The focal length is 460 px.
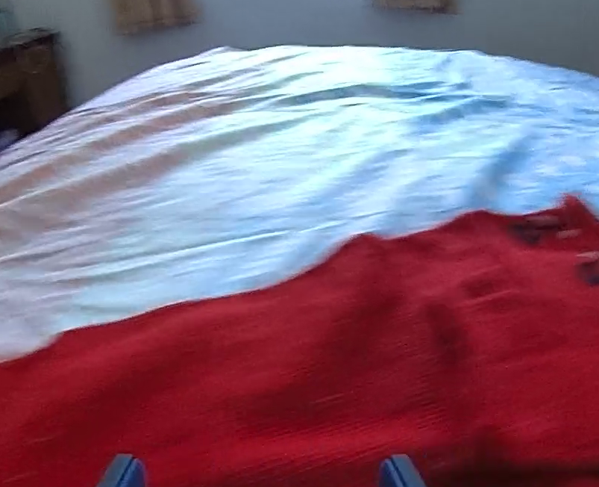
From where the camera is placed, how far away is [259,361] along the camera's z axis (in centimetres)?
19.1

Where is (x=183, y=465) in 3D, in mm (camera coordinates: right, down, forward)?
(-41, 79, 146)

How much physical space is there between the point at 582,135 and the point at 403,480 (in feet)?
1.910

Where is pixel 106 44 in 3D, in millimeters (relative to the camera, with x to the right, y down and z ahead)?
(-917, -1049, 2003)

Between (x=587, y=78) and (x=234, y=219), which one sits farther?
(x=587, y=78)

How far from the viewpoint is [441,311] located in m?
0.215

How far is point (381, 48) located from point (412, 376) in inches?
45.90

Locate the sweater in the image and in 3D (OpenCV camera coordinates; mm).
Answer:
(272, 390), at (-11, 59, 176)

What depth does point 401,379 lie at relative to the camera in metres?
0.179

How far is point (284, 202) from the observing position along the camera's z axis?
34.2 cm

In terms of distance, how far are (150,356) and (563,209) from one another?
29.5 centimetres

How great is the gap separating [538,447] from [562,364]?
49mm

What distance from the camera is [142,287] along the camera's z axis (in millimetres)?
257

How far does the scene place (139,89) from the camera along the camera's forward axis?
875 mm

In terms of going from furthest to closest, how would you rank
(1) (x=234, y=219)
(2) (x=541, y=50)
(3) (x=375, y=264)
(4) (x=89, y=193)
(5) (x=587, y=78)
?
1. (2) (x=541, y=50)
2. (5) (x=587, y=78)
3. (4) (x=89, y=193)
4. (1) (x=234, y=219)
5. (3) (x=375, y=264)

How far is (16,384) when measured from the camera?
18.2cm

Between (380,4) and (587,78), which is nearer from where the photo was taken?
(587,78)

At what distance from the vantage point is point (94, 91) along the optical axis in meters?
2.128
